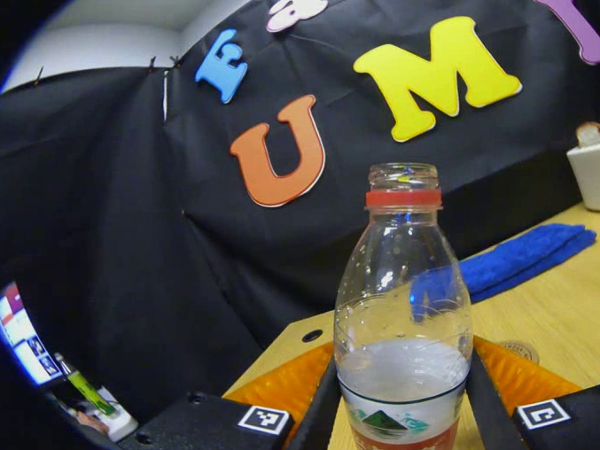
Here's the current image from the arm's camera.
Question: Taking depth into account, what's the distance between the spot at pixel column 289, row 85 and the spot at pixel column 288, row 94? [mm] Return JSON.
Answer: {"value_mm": 31}

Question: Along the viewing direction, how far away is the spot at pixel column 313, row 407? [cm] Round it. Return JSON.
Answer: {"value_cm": 8}

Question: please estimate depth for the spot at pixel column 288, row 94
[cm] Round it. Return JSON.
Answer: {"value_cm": 69}

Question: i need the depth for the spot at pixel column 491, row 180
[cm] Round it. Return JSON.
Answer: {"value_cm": 48}

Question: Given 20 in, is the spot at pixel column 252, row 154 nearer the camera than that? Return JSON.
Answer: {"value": false}

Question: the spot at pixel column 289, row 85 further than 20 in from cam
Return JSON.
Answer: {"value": true}

